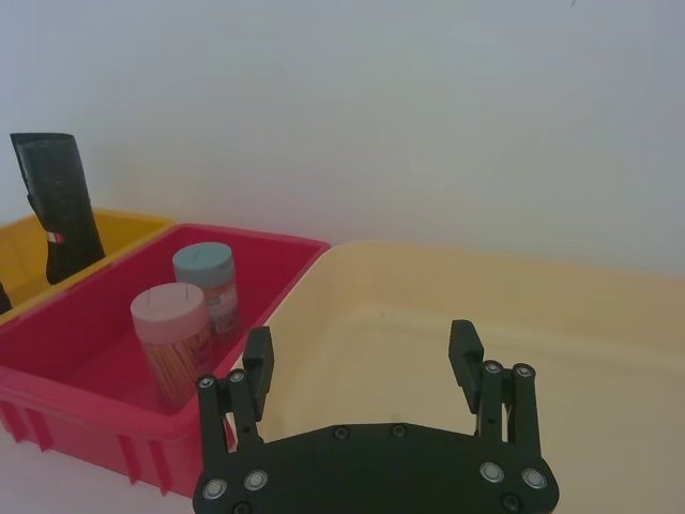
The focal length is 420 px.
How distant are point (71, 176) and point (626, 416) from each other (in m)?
0.52

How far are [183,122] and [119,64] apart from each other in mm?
90

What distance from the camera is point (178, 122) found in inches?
17.98

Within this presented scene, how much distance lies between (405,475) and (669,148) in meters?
0.36

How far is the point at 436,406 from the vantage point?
1.068 feet

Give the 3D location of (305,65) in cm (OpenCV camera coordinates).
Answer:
(-3.6, -17.7, 38.8)

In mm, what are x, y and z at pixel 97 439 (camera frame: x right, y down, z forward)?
(-146, 108, 247)

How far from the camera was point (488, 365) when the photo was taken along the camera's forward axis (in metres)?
0.15

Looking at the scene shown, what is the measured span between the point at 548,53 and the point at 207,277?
32.3cm

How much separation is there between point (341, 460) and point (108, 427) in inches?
6.68

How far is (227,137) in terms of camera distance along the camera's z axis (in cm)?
44.7

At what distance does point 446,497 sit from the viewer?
9.9 cm

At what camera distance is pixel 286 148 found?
432 mm

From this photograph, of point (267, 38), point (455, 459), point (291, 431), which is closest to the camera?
point (455, 459)

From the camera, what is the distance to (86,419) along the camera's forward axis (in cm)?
22.1

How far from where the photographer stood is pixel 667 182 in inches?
13.42

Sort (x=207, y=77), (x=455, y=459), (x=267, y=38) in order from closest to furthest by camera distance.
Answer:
(x=455, y=459) < (x=267, y=38) < (x=207, y=77)

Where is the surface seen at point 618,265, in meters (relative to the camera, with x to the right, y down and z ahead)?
(0.254, 0.008, 0.387)

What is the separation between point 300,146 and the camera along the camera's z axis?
1.400 ft

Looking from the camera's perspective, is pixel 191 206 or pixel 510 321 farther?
pixel 191 206

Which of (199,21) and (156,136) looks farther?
(156,136)

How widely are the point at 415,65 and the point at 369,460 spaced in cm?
33.6

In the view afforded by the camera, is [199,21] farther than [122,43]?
No
